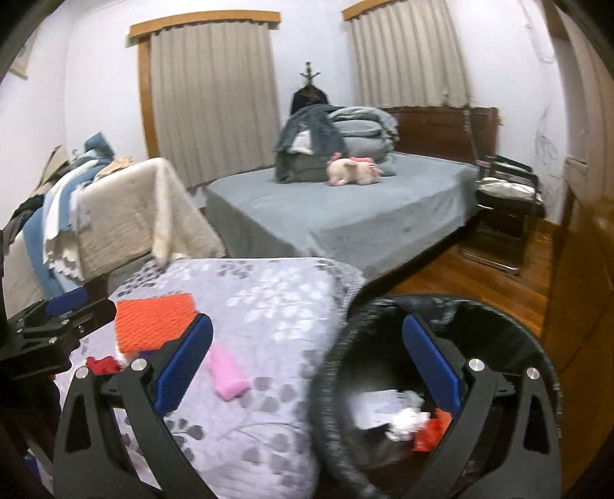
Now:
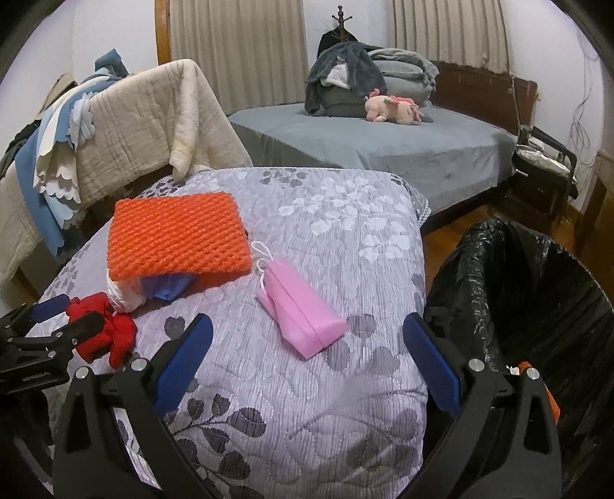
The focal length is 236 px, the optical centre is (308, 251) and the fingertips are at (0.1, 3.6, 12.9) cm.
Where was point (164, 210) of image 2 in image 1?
[149, 308]
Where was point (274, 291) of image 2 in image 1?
[214, 362]
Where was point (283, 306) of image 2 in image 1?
[216, 371]
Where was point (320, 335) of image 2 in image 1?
[233, 388]
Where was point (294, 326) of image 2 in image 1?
[220, 382]
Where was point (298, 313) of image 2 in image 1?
[222, 375]
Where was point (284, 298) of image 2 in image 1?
[217, 366]
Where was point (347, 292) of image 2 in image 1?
[259, 363]
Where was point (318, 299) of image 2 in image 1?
[236, 367]
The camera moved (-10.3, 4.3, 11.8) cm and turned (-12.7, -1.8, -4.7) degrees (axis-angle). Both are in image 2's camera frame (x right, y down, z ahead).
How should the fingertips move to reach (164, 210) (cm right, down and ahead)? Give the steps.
Same point in image 1: (149, 308)
Lens distortion: too large to triangulate
Depth by eye ≈ 20.5 cm
Right of the camera ≈ -14.6 cm
Down from the camera ≈ -4.2 cm
From the fingertips = (right, down, depth) − fingertips = (-14.6, -4.2, 20.5) − (0.1, 3.6, 12.9) = (-14.7, -7.8, 7.6) cm
Between the fingers? no
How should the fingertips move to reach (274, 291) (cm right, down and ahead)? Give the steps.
Same point in image 1: (214, 362)
Lens distortion: too large to triangulate
Depth by eye ≈ 18.6 cm
Right of the camera = (x − centre x) × depth ÷ focal length = (274 − 308) × 18.6 ÷ 236 = -2.7 cm
Down from the camera = (y − centre y) × depth ÷ focal length = (291 − 251) × 18.6 ÷ 236 = 3.2 cm
From the fingertips = (right, down, depth) − fingertips = (-2.7, 3.2, 18.6) − (0.1, 3.6, 12.9) = (-2.8, -0.4, 5.7) cm
Between the fingers? no
